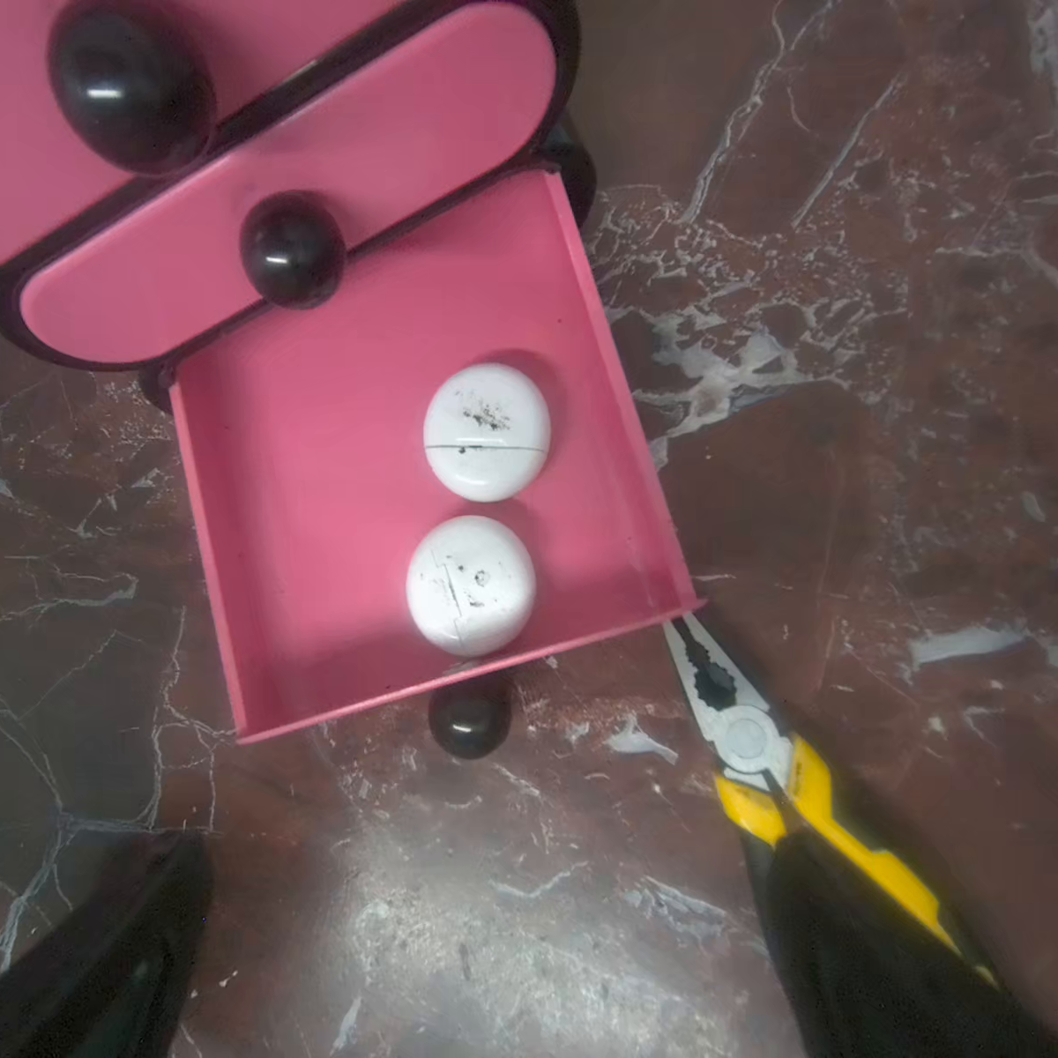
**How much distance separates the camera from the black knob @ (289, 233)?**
6.7 inches.

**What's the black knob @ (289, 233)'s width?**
1.1 inches.

